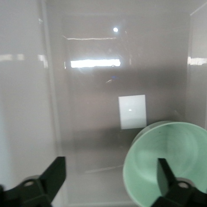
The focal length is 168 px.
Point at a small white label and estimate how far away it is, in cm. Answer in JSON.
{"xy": [133, 111], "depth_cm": 23.1}
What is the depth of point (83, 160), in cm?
24.2
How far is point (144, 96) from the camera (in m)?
0.23
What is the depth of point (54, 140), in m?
0.23
